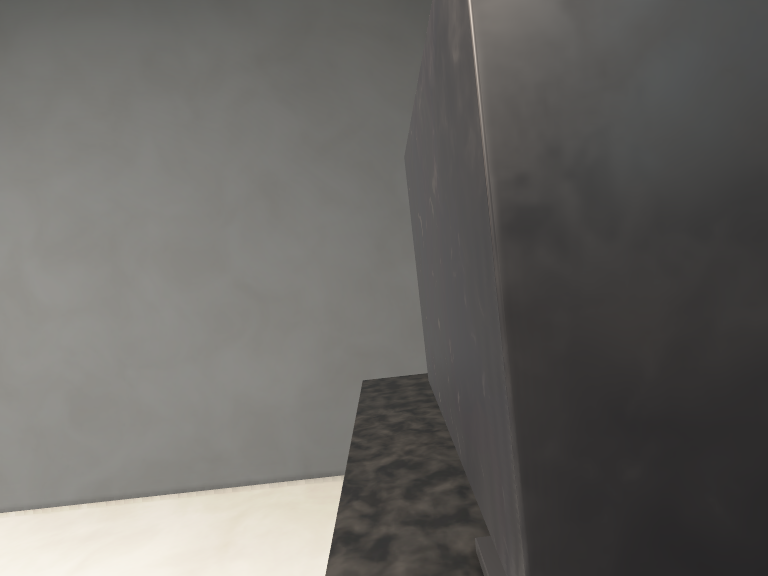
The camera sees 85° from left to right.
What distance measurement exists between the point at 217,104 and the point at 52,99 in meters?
0.89

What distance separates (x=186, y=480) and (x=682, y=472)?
2708mm

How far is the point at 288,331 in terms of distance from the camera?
232.5 centimetres

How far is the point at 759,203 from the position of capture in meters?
0.17

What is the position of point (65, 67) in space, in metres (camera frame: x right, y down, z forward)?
(-1.719, -1.190, 2.261)

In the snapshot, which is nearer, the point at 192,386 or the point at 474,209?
the point at 474,209

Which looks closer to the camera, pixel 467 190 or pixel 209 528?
pixel 467 190

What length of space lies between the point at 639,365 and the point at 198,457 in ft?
8.64

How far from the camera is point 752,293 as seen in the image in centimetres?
17.2

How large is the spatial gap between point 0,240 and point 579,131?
10.043ft

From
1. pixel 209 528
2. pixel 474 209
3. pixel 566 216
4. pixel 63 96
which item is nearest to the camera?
pixel 566 216

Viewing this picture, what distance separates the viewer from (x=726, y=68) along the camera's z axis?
16.8cm

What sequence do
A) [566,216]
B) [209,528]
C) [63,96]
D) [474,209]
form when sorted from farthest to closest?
1. [63,96]
2. [209,528]
3. [474,209]
4. [566,216]

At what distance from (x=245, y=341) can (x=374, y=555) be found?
193.9 centimetres

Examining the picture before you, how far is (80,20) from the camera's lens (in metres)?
2.25

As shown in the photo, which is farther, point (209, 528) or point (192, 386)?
point (192, 386)

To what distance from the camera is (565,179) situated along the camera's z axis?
0.17m

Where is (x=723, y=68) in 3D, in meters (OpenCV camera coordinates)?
(0.136, -0.088, 0.168)

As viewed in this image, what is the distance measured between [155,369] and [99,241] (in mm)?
768

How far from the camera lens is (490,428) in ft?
0.71

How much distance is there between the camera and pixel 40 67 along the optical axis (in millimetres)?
2261

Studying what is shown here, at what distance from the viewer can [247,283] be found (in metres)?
2.31

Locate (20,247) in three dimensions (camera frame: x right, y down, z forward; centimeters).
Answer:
(-199.9, -22.3, 230.4)
